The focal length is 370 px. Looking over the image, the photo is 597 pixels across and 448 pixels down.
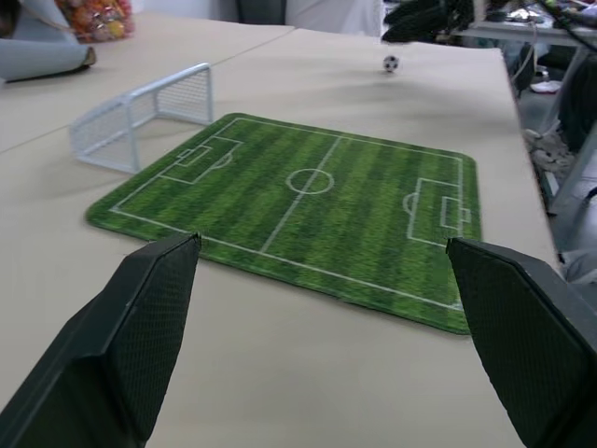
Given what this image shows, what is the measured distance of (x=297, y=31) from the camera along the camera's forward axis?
2.573ft

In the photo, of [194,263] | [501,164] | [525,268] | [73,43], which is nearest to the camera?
[525,268]

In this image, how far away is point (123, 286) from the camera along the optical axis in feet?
0.22

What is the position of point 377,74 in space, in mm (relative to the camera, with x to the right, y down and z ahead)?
(112, -214, 516)

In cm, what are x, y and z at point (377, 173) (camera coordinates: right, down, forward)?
(6.0, -4.0, 27.9)

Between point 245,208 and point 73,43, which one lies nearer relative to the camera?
point 245,208

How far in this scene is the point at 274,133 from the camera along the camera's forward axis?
1.090 ft

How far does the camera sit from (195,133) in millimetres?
332

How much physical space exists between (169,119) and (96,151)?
86 millimetres

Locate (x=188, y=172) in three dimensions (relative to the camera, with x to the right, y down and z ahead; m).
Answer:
(-0.080, -0.040, 0.271)

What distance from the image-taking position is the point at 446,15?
1.333 feet

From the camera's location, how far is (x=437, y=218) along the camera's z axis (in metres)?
0.23

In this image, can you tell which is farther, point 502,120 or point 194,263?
point 502,120

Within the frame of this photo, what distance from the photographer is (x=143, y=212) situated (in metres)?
0.23

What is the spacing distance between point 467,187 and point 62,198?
28.4 centimetres

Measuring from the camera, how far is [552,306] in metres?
0.06

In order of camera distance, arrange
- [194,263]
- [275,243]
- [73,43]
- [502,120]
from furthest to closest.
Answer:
1. [73,43]
2. [502,120]
3. [275,243]
4. [194,263]

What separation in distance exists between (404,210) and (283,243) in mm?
86

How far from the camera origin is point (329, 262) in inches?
7.82

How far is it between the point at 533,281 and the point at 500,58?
0.71m

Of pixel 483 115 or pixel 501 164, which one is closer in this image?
pixel 501 164

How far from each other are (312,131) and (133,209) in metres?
0.18

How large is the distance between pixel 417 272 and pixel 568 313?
135 millimetres
